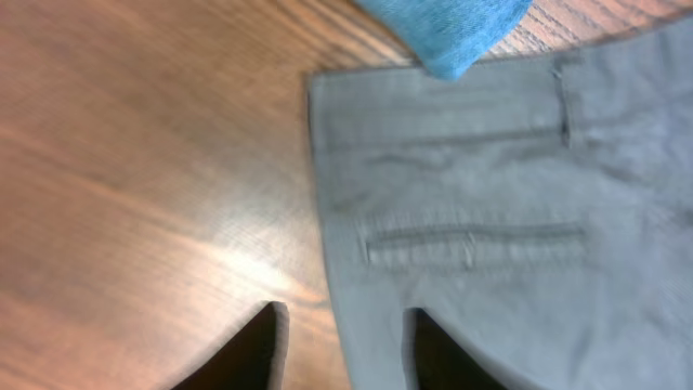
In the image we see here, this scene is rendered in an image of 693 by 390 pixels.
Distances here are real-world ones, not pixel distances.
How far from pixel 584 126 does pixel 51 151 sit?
1.023ft

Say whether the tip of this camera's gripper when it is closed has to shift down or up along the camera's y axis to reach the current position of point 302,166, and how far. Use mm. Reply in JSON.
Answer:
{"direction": "up", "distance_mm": 51}

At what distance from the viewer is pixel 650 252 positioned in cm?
22.5

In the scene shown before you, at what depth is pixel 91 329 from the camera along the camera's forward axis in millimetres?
259

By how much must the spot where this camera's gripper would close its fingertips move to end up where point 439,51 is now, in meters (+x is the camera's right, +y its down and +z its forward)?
(0.040, -0.096, 0.056)

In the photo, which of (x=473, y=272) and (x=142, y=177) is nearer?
(x=142, y=177)

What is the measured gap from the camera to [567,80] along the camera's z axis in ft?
0.616

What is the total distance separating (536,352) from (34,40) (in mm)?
374

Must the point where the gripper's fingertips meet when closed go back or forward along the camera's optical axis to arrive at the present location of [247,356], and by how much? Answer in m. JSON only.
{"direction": "back", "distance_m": 0.031}

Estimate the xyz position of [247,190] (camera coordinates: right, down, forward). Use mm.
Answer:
(-61, -4, 215)

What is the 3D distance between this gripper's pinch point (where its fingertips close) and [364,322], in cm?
16.5

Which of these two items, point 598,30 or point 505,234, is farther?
point 505,234

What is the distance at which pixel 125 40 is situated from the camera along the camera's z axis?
0.186 metres

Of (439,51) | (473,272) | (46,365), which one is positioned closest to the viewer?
(439,51)

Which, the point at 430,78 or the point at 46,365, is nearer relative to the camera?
the point at 430,78

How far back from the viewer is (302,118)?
19.8cm

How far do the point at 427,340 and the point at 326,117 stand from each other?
5.82 inches

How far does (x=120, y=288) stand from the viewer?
0.802ft

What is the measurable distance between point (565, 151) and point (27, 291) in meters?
0.369

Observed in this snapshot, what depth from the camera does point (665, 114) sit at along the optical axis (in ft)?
0.634

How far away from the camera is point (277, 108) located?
0.645 feet

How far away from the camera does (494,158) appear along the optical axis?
0.204 meters

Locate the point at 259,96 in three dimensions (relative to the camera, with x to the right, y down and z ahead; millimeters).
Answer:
(-49, -55, 195)

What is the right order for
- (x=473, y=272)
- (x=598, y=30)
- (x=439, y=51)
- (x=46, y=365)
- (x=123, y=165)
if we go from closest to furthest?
1. (x=439, y=51)
2. (x=598, y=30)
3. (x=123, y=165)
4. (x=473, y=272)
5. (x=46, y=365)

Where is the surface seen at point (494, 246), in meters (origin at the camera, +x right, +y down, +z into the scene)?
(0.095, 0.033, 0.226)

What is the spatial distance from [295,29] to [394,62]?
0.055 meters

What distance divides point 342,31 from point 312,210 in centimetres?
10.3
